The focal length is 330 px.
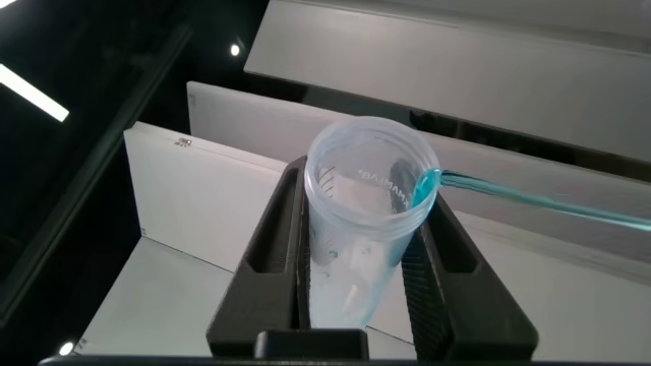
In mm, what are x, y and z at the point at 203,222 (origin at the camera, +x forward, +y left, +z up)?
(1083, 382, -133)

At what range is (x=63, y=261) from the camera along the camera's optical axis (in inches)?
72.00

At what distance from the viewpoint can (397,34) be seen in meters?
1.42

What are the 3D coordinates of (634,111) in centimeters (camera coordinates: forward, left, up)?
(120.6, -116.2, 26.1)

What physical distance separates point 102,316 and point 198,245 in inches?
16.11

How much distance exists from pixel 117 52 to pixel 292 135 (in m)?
1.36

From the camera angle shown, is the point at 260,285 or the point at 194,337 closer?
the point at 260,285

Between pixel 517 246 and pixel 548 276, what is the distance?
88 millimetres

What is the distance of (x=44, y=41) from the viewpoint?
61.62 inches

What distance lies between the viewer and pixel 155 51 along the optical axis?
1.82 m

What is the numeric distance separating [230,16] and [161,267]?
1.37 metres

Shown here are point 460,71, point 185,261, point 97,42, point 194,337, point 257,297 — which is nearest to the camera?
point 257,297

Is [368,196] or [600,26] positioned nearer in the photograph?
[368,196]

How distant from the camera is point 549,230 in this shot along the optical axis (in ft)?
3.00

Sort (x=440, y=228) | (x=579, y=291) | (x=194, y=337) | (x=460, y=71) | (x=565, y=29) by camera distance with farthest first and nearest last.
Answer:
(x=565, y=29) > (x=460, y=71) > (x=194, y=337) > (x=579, y=291) > (x=440, y=228)

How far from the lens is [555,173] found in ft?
2.84

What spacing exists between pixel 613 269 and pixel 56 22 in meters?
2.30

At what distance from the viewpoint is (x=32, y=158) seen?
1.69 m

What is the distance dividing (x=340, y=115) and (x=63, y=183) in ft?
5.42

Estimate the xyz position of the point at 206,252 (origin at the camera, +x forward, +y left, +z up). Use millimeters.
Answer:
(1153, 397, -249)

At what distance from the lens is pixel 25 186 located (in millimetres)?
1717

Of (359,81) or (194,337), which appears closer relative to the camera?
(194,337)

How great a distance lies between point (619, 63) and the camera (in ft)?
4.04
